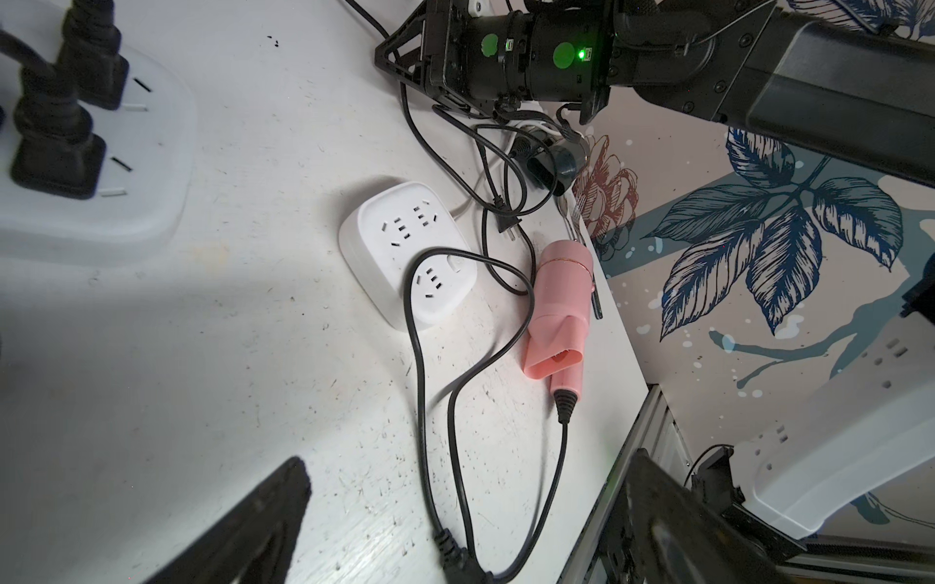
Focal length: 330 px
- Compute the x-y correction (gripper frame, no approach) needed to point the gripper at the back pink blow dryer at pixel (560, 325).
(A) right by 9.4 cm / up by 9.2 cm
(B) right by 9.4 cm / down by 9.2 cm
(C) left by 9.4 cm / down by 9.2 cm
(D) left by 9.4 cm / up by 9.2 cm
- (B)
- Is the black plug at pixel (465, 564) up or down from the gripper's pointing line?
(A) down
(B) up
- (A)
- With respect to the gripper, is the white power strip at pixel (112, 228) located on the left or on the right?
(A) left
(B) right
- (A)
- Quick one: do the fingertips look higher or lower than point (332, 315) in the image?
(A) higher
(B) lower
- (B)
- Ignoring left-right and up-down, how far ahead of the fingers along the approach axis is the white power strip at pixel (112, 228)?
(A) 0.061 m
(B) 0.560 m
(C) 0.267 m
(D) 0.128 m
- (A)
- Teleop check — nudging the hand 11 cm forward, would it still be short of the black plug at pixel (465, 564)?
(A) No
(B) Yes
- (A)
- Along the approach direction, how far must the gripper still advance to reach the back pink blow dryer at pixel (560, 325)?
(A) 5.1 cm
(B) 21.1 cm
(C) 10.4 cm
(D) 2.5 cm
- (B)
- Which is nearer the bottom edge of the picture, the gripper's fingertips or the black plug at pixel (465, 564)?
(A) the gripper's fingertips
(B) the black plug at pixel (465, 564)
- (B)
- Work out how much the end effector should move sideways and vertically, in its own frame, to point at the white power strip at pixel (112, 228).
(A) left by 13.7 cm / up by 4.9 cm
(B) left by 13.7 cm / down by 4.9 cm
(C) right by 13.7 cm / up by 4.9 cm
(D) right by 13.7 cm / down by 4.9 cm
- (A)
